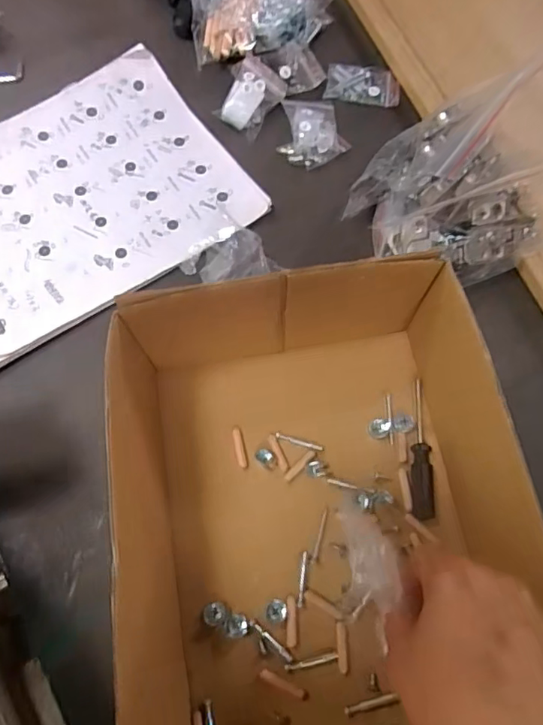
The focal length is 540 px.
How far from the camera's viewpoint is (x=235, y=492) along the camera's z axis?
37.7cm

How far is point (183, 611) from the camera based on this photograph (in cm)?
35.0

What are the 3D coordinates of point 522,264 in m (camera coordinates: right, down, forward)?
(0.202, -0.079, 0.436)

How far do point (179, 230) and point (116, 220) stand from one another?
5.4 centimetres

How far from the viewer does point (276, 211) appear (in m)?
0.47

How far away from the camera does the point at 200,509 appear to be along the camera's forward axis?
1.210ft

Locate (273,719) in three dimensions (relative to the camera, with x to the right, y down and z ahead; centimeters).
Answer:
(0.1, 21.7, 33.0)

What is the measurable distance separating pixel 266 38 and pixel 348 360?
1.054 feet

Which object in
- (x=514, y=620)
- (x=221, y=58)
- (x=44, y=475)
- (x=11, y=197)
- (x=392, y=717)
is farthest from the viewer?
(x=221, y=58)

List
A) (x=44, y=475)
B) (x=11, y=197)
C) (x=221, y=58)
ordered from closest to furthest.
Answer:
(x=44, y=475)
(x=11, y=197)
(x=221, y=58)

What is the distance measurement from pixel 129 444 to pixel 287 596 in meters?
0.14

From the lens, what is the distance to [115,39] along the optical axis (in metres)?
0.55

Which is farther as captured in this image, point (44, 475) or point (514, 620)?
point (44, 475)

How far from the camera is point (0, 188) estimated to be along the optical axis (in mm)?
474

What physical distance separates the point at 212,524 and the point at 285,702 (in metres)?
0.12

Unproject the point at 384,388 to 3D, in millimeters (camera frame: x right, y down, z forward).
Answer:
(85, 19, 404)

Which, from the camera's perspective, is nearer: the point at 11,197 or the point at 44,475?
the point at 44,475

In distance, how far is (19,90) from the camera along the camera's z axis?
526mm

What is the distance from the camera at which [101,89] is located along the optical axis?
509mm

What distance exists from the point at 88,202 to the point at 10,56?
189 mm

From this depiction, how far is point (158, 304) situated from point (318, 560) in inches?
7.81

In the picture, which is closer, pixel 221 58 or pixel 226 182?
pixel 226 182

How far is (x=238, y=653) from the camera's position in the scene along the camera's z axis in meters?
0.34
